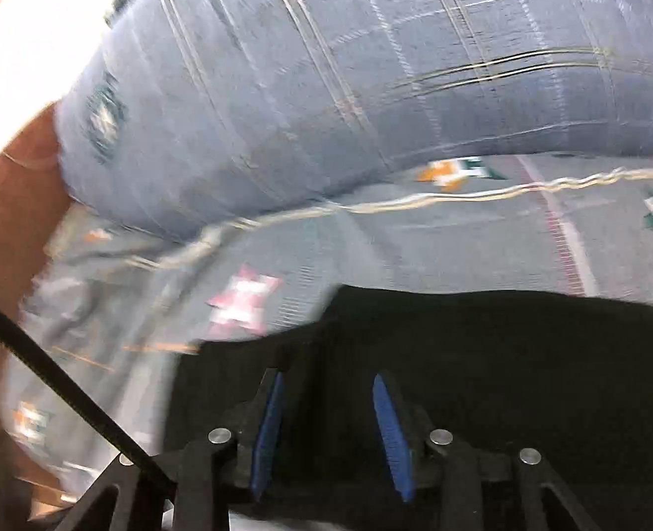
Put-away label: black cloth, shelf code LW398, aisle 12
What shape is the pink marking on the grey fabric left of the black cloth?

A star

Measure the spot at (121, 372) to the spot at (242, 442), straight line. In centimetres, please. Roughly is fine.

That's roughly 39 cm.

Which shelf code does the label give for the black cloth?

LW398

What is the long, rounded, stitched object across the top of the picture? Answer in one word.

Pillow

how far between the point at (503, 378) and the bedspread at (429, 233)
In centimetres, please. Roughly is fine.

Roughly 15 cm in a straight line.

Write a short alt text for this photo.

A robot gripper with blue pads reaches toward a black cloth lying on a bed with a blue-grey cover and pillow.

